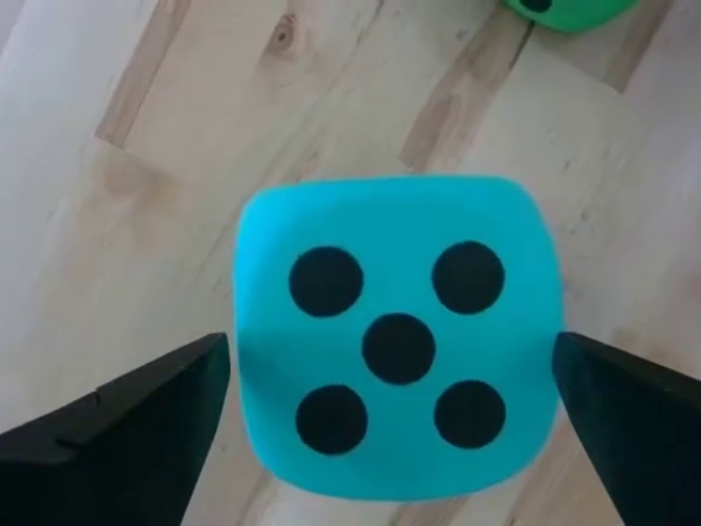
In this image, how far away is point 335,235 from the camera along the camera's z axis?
106 mm

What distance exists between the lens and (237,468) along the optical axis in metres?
0.19

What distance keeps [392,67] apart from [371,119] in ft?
0.07

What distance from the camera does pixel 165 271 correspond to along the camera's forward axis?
187 mm

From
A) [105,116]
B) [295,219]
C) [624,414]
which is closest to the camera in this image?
[624,414]

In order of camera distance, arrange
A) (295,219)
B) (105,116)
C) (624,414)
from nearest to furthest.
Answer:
(624,414) → (295,219) → (105,116)

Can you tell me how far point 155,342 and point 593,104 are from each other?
198 mm

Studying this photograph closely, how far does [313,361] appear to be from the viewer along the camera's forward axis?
10.7 cm

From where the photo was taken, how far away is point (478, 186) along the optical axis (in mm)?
109

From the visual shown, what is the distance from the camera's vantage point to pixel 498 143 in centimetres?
18.6

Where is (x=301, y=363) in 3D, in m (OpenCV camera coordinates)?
(-0.011, 0.023, 0.107)

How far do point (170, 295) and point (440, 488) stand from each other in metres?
0.13

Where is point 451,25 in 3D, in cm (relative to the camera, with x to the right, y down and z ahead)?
(3.9, -9.2, 18.2)

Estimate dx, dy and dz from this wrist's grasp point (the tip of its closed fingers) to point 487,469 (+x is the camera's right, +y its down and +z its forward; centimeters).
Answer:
(2.2, 2.8, 0.1)

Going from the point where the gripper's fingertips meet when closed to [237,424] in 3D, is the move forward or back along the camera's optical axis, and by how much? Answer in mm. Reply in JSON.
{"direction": "forward", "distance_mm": 83}

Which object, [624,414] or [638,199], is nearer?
[624,414]

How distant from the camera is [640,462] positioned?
0.261 feet

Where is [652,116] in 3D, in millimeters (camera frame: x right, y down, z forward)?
(119, -58, 186)

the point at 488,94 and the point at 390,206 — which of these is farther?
the point at 488,94

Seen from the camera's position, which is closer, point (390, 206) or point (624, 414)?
point (624, 414)

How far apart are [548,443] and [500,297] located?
11.9 cm

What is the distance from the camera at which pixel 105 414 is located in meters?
0.07

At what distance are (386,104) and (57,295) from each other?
150 millimetres

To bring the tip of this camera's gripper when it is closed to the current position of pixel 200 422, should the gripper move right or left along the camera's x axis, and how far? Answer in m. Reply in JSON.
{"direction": "left", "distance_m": 0.039}

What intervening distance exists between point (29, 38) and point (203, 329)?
130mm

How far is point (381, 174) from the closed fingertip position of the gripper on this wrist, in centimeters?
9.4

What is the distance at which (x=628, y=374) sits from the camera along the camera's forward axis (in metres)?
0.08
